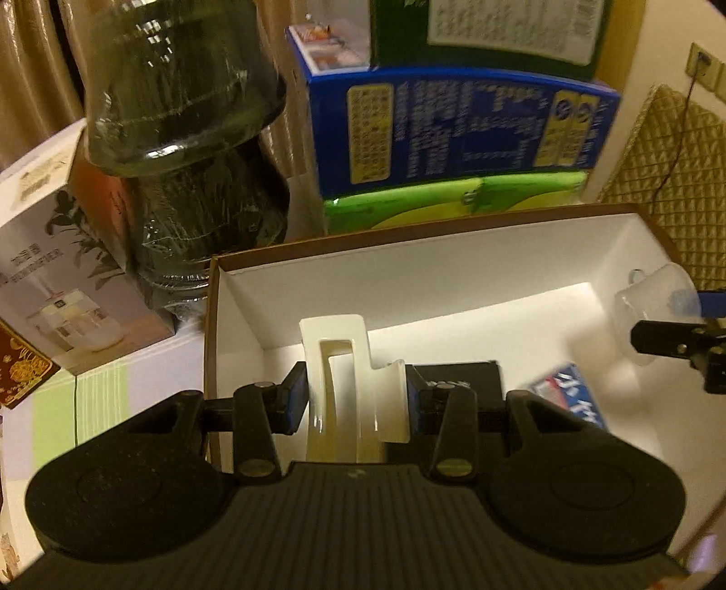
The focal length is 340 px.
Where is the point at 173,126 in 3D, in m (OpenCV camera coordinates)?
(-0.083, -0.074, 0.124)

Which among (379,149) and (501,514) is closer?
(501,514)

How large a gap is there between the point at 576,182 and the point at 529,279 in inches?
4.48

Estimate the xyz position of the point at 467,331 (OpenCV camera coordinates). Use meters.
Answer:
(0.093, 0.035, 0.274)

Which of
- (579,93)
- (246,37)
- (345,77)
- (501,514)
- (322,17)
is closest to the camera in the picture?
(501,514)

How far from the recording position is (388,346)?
0.880ft

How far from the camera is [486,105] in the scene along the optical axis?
0.195m

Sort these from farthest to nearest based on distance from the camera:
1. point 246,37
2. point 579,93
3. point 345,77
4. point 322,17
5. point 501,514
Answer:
point 322,17, point 579,93, point 345,77, point 246,37, point 501,514

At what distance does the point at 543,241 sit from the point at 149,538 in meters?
0.266

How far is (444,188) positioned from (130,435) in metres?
0.250

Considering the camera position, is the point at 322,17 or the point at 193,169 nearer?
the point at 193,169

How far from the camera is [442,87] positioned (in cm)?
18.0

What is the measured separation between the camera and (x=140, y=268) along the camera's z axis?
20.9cm

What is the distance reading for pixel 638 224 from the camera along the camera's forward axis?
21.5 centimetres

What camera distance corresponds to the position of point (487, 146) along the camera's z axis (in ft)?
0.737

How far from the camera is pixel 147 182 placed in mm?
161

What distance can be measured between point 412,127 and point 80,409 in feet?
1.211

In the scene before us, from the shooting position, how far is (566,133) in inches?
8.83

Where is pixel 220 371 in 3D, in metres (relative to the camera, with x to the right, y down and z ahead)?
(-0.067, 0.040, 0.154)

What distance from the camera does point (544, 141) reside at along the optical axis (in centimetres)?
22.8

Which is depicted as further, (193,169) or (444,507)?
(193,169)

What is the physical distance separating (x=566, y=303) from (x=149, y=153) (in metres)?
0.350

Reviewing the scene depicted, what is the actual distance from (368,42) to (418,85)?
4.1 cm
